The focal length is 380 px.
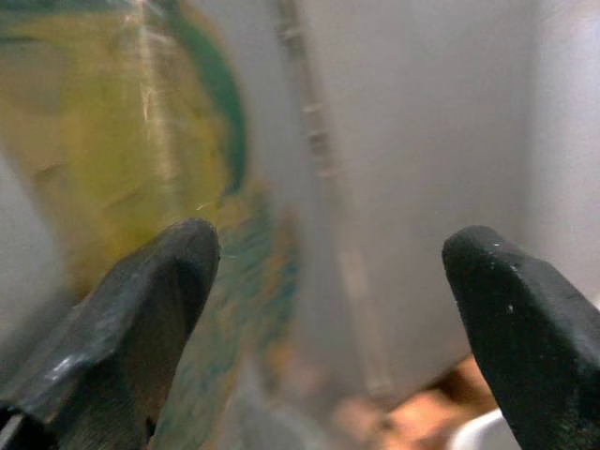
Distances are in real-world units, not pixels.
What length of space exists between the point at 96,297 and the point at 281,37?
390mm

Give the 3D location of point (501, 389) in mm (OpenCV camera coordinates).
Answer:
(41, 35, 78)

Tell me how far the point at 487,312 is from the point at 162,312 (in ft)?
0.221

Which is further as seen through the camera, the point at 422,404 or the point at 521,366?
the point at 422,404

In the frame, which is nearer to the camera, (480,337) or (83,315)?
(83,315)

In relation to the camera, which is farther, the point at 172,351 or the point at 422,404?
the point at 422,404

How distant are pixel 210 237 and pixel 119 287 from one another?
0.120 ft

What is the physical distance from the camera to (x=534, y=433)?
2.66 inches

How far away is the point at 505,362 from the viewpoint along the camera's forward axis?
0.248ft

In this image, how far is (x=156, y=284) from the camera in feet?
0.225

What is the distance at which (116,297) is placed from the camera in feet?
0.205

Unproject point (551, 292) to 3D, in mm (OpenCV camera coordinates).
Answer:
(44, 12, 66)

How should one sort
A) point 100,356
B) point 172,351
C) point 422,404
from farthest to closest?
point 422,404 → point 172,351 → point 100,356

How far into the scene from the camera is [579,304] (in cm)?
6.4

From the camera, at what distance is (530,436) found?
0.227ft

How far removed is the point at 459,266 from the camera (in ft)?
0.310

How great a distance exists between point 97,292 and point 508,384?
8.0 cm

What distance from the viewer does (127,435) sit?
64 mm

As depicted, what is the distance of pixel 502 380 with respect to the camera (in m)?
0.077

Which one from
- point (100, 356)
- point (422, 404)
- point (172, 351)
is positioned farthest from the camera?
point (422, 404)

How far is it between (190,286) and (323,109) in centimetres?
40.0

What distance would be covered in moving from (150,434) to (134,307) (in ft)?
0.093

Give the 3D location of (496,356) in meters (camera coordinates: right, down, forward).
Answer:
(0.041, 0.028, 0.079)
